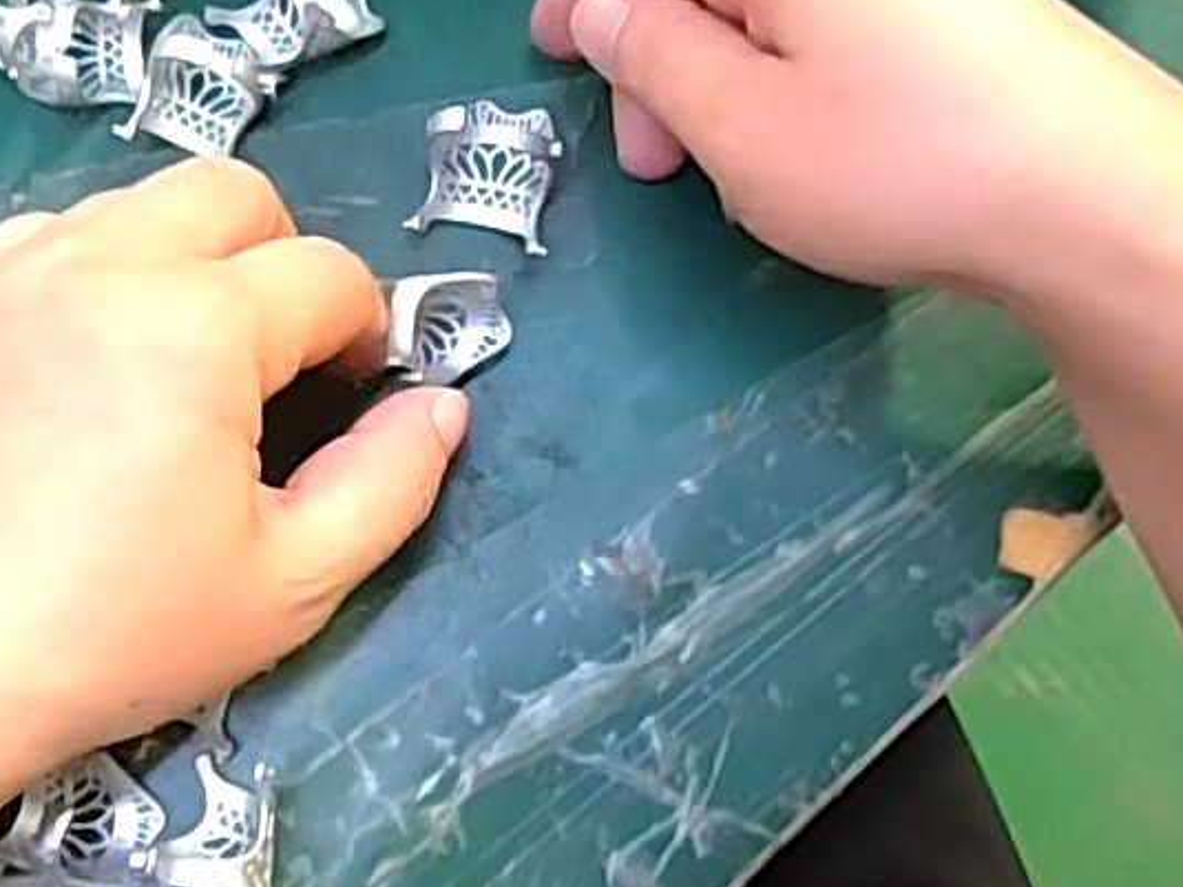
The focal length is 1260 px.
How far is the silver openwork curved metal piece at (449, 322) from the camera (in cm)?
25.5
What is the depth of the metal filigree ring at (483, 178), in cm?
27.2
